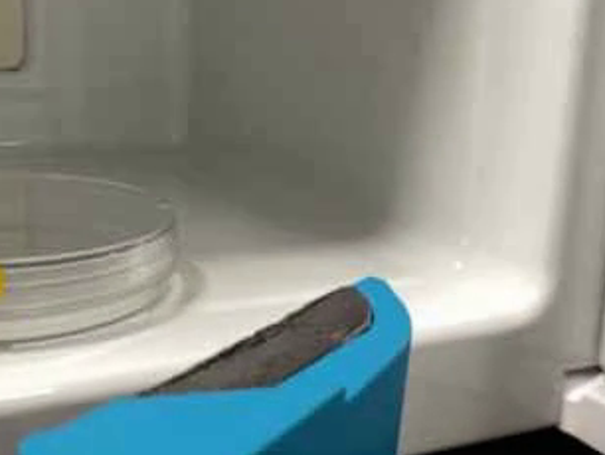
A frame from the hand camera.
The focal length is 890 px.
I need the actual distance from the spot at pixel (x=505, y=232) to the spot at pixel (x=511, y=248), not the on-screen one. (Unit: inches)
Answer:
0.2in
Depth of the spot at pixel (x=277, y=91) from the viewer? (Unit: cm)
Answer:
35.2cm
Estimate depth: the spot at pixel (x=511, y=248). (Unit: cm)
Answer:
23.5cm
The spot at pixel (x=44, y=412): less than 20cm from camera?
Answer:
yes
